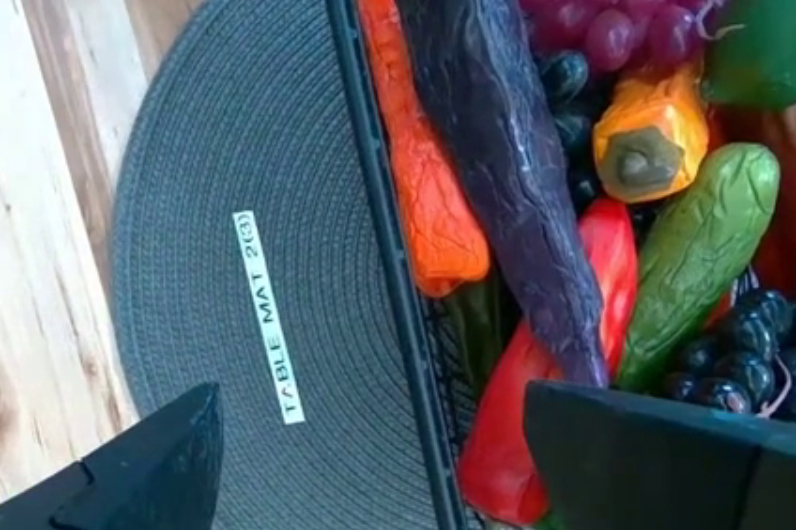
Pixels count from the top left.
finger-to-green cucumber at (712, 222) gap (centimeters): 17.0
